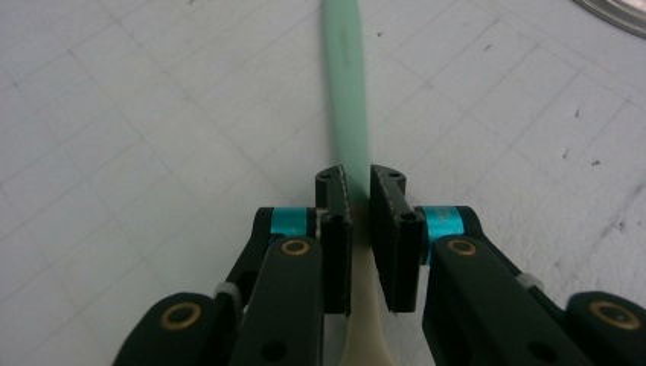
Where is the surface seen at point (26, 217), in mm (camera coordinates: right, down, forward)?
(-102, 12, 113)

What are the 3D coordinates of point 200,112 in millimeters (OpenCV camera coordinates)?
(-47, -27, 127)

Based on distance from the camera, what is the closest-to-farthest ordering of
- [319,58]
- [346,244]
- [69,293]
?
[346,244], [69,293], [319,58]

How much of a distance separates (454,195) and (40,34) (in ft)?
0.61

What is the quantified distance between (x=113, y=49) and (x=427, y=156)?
0.14 meters

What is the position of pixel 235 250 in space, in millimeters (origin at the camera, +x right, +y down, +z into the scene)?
(-28, 22, 107)

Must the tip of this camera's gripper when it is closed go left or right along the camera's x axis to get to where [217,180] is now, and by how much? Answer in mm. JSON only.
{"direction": "left", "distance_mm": 46}

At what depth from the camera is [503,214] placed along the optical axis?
0.11 m

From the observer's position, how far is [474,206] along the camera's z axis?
4.36 inches

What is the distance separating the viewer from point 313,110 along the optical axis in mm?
126

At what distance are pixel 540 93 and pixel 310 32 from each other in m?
0.10

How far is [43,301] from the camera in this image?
0.338 feet

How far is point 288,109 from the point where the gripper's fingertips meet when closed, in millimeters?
43

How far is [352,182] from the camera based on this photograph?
3.99 inches

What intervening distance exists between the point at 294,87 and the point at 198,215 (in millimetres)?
60

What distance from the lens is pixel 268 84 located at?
0.13m

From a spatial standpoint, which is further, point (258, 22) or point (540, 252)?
point (258, 22)

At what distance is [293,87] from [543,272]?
10.7 cm

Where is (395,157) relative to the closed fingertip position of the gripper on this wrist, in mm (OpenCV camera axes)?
(17, -15, 6)

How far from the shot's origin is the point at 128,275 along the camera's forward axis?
0.345 ft

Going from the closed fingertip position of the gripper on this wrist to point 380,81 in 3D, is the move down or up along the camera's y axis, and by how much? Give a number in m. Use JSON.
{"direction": "up", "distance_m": 0.046}

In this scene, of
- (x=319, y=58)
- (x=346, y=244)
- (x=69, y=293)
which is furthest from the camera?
(x=319, y=58)

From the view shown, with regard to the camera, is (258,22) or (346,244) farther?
(258,22)

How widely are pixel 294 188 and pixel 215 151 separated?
0.03 metres

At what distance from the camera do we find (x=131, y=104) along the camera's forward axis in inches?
5.08

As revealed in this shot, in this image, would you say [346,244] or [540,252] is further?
[540,252]

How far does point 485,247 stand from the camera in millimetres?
66
